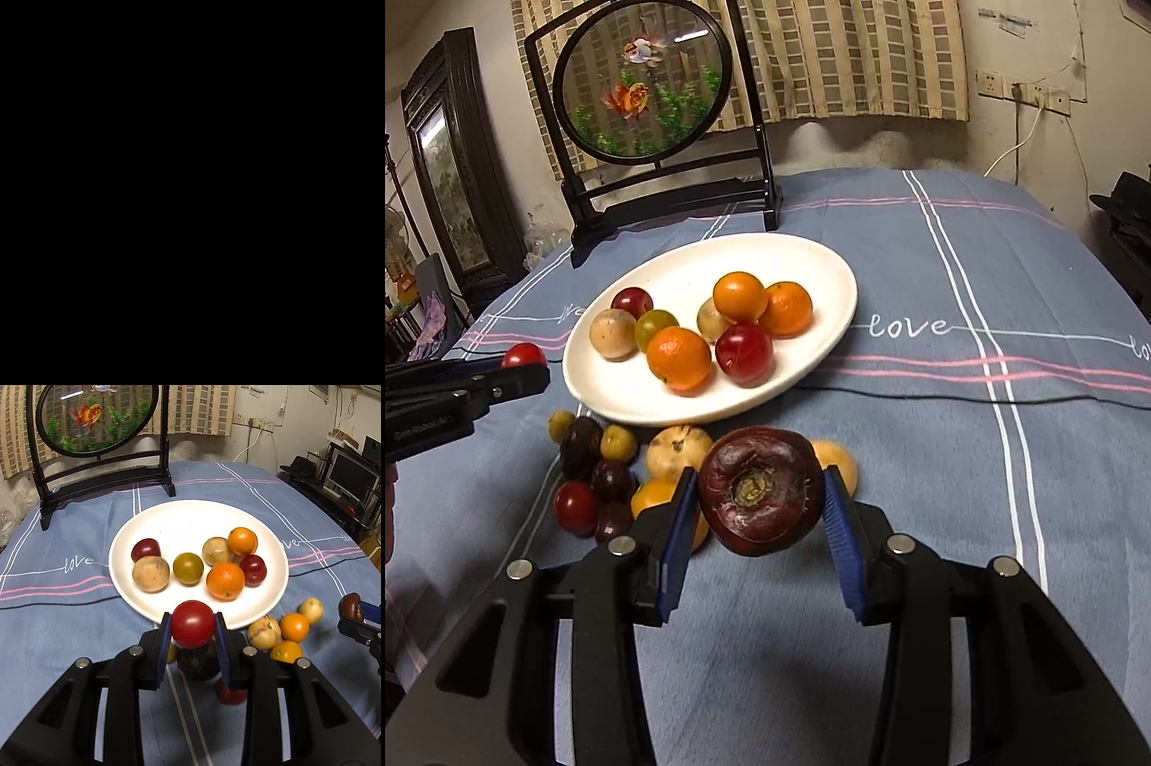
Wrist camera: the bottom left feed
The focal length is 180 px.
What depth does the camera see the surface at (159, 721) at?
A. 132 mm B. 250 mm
A. 132 mm
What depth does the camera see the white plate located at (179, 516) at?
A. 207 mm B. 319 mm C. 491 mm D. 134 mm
B. 319 mm
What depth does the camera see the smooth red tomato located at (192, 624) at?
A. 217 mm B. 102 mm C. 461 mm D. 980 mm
B. 102 mm
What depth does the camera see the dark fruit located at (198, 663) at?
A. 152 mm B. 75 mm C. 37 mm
A. 152 mm
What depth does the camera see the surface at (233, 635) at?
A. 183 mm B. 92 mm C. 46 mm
B. 92 mm
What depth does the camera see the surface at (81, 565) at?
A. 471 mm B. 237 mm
B. 237 mm
